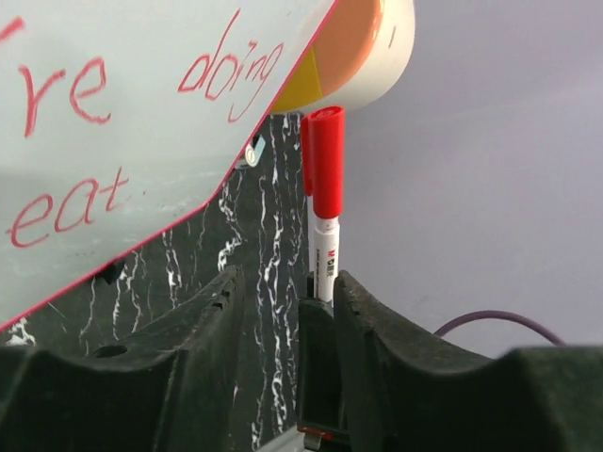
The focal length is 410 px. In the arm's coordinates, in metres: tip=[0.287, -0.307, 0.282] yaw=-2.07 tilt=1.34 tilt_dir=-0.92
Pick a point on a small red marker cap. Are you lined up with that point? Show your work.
Small red marker cap: pixel (326, 120)
Spot straight below the gripper: (5, 292)
Offset right in the image ≈ -0.021 m, ignoring height (the point only appears right of the landing spot because of the viewpoint)
Offset up in the image ≈ 0.047 m
Image right, in the arm's axes = (cos(yaw), sin(yaw)) = (cos(-2.07), sin(-2.07)) = (-0.479, -0.878)
Image up, in the arm's axes = (-sin(yaw), cos(yaw)) = (0.878, -0.479)
Move = offset right * image right + offset up * image up = -0.021 * (-0.479, -0.878) + 0.047 * (0.878, -0.479) = (0.051, -0.004) m
New position = tip + move = (0.287, -0.307) + (0.051, -0.004) = (0.338, -0.311) m
Length of the move = sqrt(0.051^2 + (-0.004)^2) = 0.051 m
Lined up (within 0.02 m)? 0.051 >= 0.02, so no
